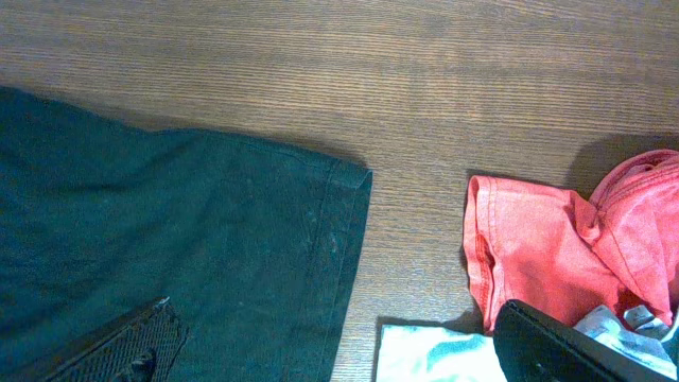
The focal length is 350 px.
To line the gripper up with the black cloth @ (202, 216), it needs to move 3.9 inches left.
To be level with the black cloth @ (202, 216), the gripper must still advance 5.7 inches.
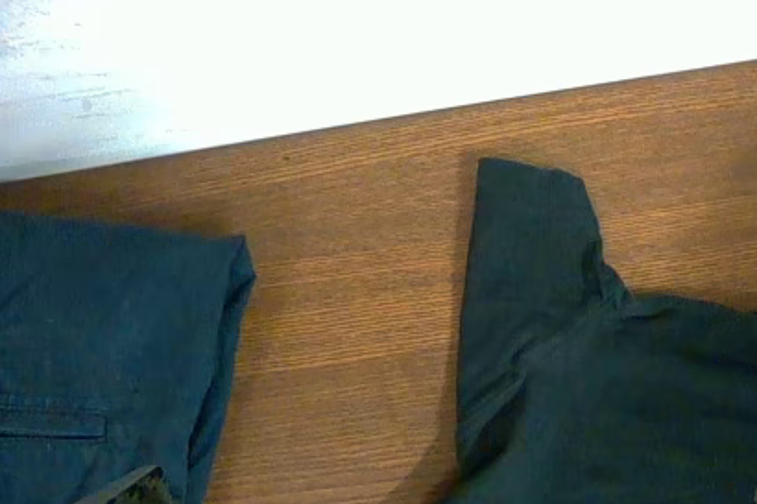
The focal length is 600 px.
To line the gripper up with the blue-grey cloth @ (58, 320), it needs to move 8.6 inches left.
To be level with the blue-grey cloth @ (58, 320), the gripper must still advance 8.0 inches.
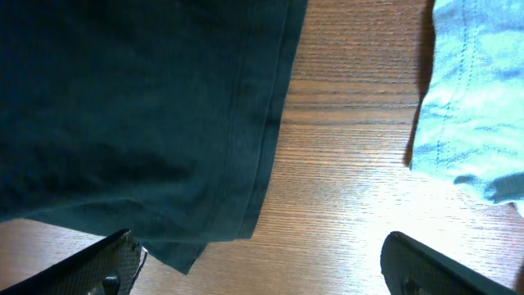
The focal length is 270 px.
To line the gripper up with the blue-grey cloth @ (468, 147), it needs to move 5.1 inches right.
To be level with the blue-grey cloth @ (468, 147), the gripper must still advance 3.1 inches.
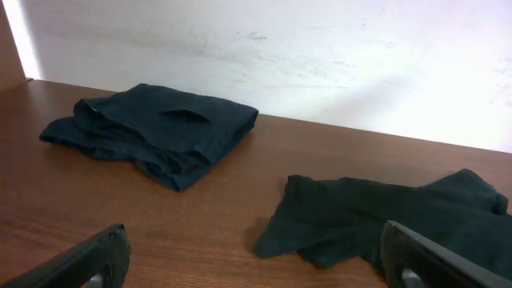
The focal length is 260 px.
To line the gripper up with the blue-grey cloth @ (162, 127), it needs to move 6.1 inches left.
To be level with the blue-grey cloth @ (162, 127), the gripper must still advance 12.8 inches.
